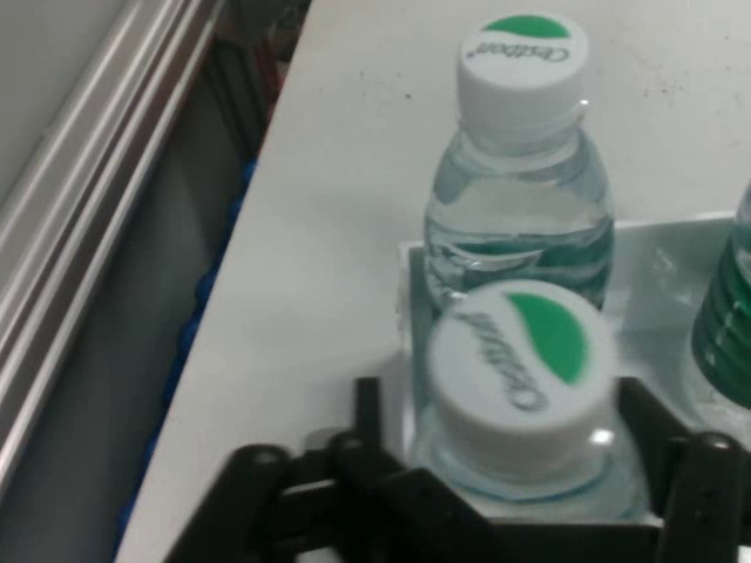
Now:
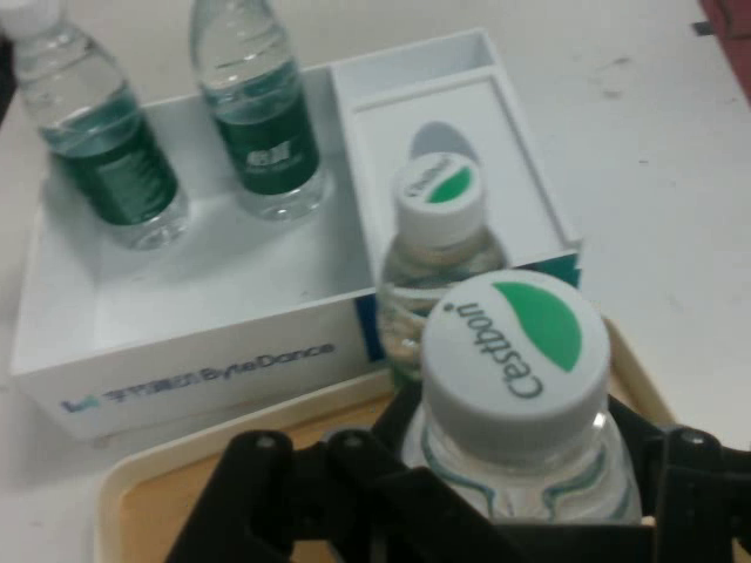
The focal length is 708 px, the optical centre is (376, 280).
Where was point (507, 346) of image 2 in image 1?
moved
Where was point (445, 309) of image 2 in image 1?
moved
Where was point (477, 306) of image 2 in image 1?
moved
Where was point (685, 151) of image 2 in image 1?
out of view
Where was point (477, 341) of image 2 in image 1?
moved
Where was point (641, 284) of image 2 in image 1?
out of view
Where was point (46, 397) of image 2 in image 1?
out of view
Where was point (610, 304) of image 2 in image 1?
out of view
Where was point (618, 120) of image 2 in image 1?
out of view
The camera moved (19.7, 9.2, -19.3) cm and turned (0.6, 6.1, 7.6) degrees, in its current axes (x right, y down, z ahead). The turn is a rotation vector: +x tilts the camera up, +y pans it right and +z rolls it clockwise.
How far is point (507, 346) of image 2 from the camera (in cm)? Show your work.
Match in image 1: it moved, so can't triangulate
Depth by eye ~ 13.7 cm
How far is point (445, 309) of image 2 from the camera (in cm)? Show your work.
Match in image 1: it moved, so can't triangulate
Depth by eye ~ 14.7 cm
